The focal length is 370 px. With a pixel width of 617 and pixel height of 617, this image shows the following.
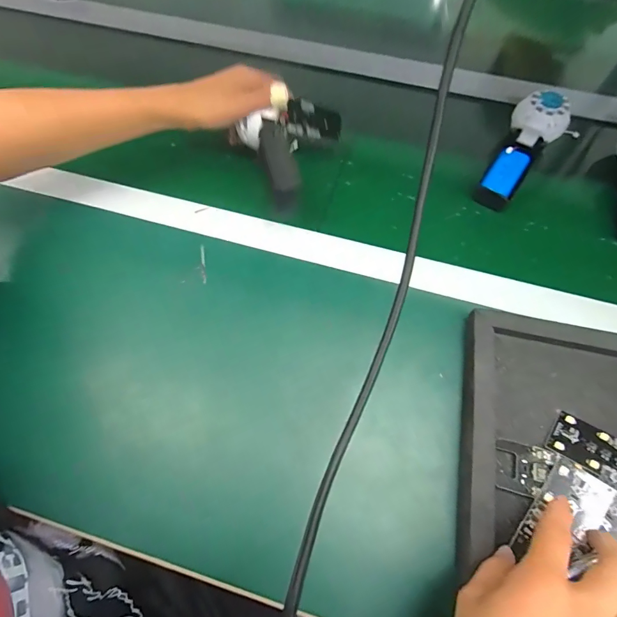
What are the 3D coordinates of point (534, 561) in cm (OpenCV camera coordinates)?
(13.9, 15.5, 22.6)

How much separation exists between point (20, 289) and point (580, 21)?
3.706 feet

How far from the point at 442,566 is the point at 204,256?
1.170 ft

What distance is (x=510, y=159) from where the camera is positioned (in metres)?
0.436

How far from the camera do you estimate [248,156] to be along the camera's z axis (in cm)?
48.3

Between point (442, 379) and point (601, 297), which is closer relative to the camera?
point (442, 379)

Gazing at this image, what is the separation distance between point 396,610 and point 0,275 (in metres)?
0.482

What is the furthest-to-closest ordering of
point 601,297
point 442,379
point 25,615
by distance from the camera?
point 601,297
point 442,379
point 25,615

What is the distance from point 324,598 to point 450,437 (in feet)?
0.539

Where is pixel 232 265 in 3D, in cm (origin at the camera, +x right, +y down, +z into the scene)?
(-8.2, -4.6, 39.6)

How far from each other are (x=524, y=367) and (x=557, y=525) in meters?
0.143

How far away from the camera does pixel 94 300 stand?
1.323ft

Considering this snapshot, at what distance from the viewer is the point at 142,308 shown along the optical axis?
40.6 cm

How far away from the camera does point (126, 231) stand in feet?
1.354

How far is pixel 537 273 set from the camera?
1.361 ft

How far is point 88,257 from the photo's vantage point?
0.405 metres

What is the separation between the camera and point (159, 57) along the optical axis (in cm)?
60.8

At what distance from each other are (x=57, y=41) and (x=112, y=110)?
447mm

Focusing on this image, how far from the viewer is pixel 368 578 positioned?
0.941ft

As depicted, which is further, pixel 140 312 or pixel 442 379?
pixel 140 312

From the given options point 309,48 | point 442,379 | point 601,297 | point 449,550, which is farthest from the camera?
point 309,48

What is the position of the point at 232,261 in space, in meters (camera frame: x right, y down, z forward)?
(-0.082, -0.051, 0.398)

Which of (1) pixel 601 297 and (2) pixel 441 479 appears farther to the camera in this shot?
(1) pixel 601 297
